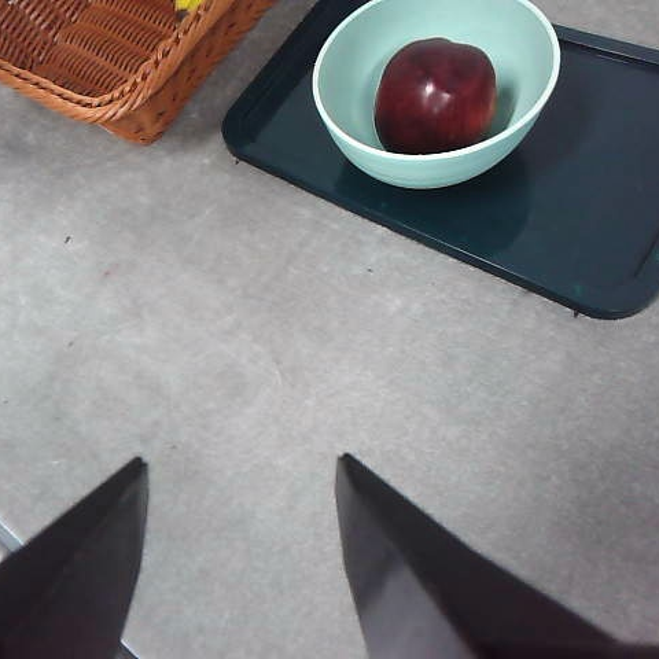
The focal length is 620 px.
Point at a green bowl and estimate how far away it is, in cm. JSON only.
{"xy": [516, 35], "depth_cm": 32.8}
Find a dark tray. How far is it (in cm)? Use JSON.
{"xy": [564, 220], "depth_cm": 32.2}
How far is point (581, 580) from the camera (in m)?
0.258
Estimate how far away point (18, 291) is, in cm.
39.9
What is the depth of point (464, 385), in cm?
30.3
